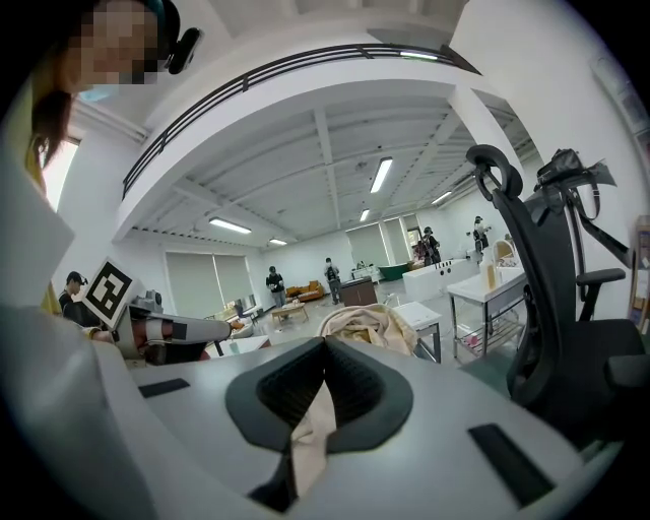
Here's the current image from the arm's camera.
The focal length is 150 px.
**Question:** depth of point (380, 252)
[metres] Roughly is fine. Just the number.
**Answer:** 5.1

**Question:** What is the depth separation between point (382, 166) and point (396, 202), the farther of the two, in metres? Roughly is fine. Just the number.
**Answer:** 2.4

**Question:** What's the distance from my viewpoint to point (390, 272), in metres? Roughly is fine. Just the number.
**Answer:** 5.2

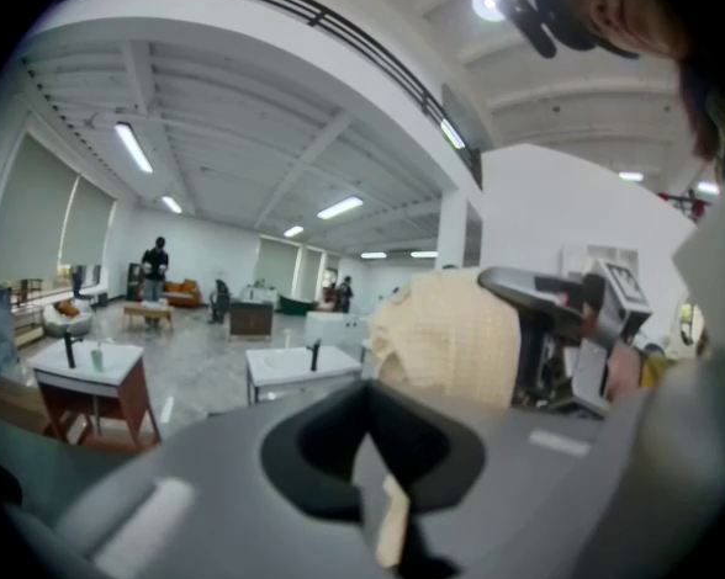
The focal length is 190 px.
**Question:** depth of point (312, 216)
[metres] Roughly is fine. Just the number.
**Answer:** 4.1

**Question:** What is the depth separation between point (461, 224) and point (358, 245), the farther of the two, in metres? Roughly is fine. Just the number.
**Answer:** 3.8

**Question:** What's the distance from my viewpoint to point (196, 260), in metres? Roughly is fine. Just the number.
**Answer:** 3.9

